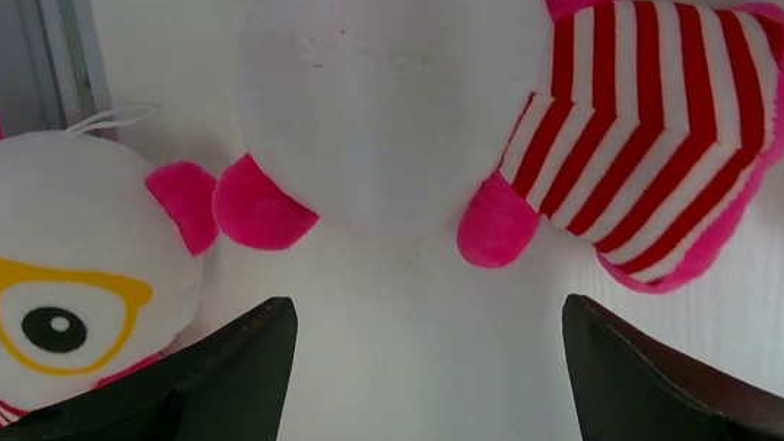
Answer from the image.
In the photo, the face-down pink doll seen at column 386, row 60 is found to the left of the gripper.
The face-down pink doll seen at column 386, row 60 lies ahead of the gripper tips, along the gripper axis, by 6.6 cm.
